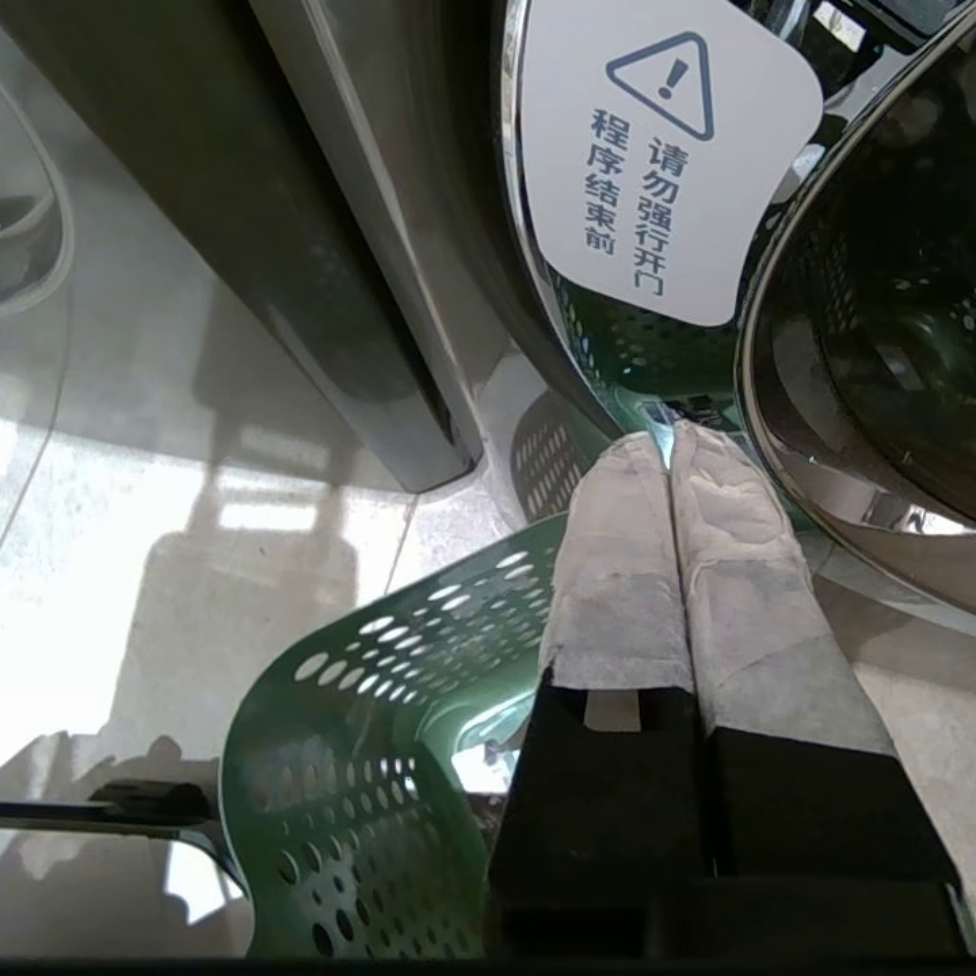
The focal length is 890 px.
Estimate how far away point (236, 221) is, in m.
0.366
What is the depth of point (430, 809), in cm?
65.4
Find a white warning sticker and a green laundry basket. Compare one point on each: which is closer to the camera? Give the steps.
White warning sticker: pixel (671, 103), depth: about 17.0 cm
Green laundry basket: pixel (376, 673), depth: about 53.3 cm
Comparison: 17.0 < 53.3
Closer: white warning sticker
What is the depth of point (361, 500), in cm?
77.3
